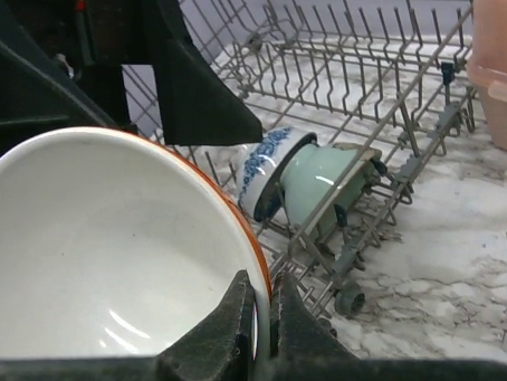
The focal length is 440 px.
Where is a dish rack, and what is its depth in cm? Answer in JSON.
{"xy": [347, 49], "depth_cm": 71.4}
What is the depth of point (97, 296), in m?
0.18
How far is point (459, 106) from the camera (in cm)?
45.4
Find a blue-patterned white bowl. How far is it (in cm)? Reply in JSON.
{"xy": [266, 160], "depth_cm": 44.3}
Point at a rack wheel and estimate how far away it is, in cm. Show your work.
Position in the image: (350, 297)
Opposite edges: (350, 281), (350, 314)
Size in the image = 314 - 281 = 33 px
Real size: about 3.3 cm
Depth = focal length * real size / size in the image = 440 * 3.3 / 33 = 44.0 cm
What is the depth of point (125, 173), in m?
0.15
